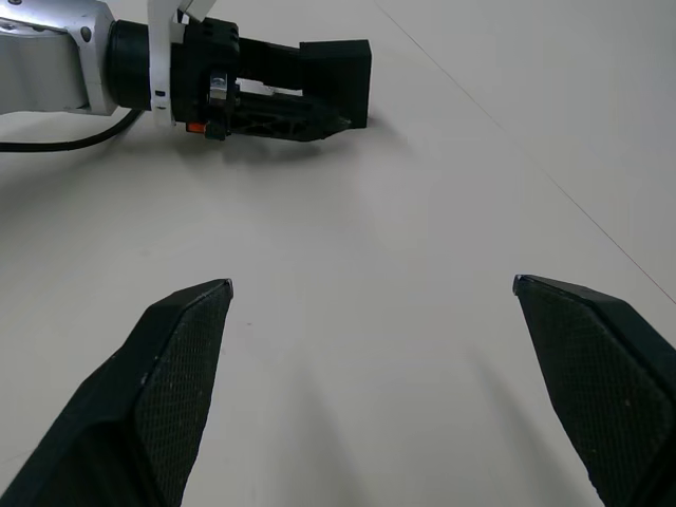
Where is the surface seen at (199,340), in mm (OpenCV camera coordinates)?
(-26, 17, 80)

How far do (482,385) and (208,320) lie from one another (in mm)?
132

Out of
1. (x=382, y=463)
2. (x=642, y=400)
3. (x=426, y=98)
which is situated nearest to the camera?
(x=642, y=400)

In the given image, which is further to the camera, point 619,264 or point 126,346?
point 619,264

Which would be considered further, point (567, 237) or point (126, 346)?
point (567, 237)

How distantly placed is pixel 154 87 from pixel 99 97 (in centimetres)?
3.2

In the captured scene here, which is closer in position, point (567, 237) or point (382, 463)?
point (382, 463)

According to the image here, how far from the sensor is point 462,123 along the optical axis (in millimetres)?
301

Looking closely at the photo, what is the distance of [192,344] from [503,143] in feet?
0.898

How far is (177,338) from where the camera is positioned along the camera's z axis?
0.229 feet

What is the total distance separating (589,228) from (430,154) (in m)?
0.105

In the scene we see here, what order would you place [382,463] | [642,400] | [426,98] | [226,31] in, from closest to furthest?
[642,400] → [382,463] → [226,31] → [426,98]

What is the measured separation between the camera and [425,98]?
31.7 centimetres

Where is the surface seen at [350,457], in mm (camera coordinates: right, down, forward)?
(7, 79, 160)

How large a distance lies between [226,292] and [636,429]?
0.274ft

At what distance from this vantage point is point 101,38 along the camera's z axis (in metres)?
0.213

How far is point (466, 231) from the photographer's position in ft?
0.772

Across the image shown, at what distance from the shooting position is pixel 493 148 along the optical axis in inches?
11.22

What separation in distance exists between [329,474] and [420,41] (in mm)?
359

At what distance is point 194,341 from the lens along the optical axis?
78 mm

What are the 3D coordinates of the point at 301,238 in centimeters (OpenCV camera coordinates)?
(-1.7, -0.8, 23.1)

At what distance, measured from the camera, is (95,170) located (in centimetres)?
25.7

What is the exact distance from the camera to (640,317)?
7.1 centimetres
